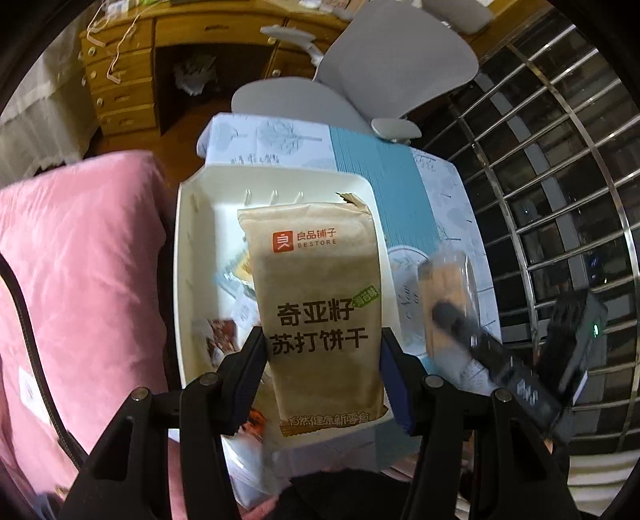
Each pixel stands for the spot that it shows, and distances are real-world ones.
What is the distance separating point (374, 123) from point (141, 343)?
0.66 metres

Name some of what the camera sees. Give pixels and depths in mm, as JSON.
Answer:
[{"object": "brown cracker pack", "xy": [320, 316], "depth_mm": 109}, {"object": "cream tray", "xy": [188, 280], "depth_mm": 262}]

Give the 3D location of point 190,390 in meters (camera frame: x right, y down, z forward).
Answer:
(-0.044, 0.041, 0.068)

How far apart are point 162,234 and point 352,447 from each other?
0.60m

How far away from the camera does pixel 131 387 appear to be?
1.029ft

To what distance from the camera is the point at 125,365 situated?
316 millimetres

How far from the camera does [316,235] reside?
107 millimetres

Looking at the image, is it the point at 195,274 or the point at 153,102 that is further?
the point at 153,102

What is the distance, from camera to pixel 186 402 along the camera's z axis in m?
0.06

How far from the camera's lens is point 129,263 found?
37.4 cm

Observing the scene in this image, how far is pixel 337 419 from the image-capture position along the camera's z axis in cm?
11.3

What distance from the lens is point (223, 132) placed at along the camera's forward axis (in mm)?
362

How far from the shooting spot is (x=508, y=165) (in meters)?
0.56

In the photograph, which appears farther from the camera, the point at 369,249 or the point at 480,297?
the point at 480,297

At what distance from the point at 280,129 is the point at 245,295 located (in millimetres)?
325

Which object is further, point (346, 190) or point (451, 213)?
point (451, 213)

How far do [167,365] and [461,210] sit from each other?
842 mm

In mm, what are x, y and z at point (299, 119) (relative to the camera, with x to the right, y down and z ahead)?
(-63, -492, 684)
